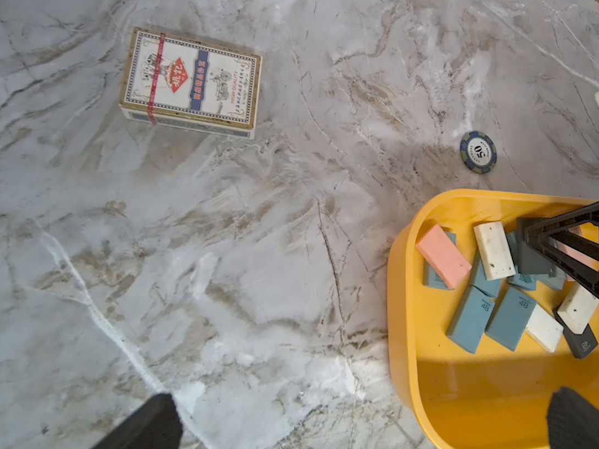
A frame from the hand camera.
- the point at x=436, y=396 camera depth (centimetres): 28
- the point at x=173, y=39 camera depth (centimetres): 28
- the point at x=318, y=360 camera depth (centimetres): 28
